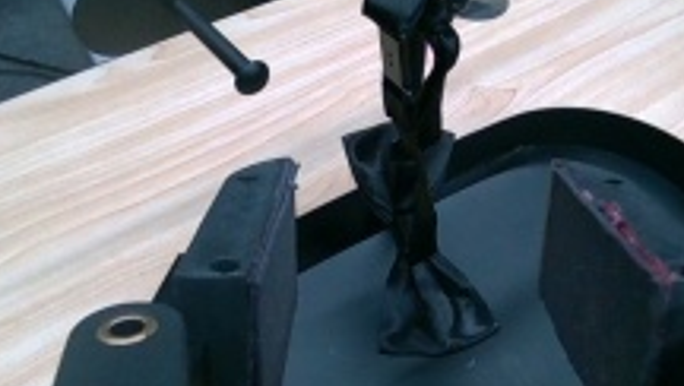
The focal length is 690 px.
**Question:** quick q: the point at (419, 23) under 10 cm from the cam?
**Answer:** No

**Question:** quick q: the strap at (410, 178) under 40 cm from the cam?
**Answer:** Yes

**Question:** quick q: the point at (425, 359) under 24 cm from the cam?
**Answer:** No

**Question:** quick q: the point at (451, 219) under 20 cm from the cam?
**Answer:** No

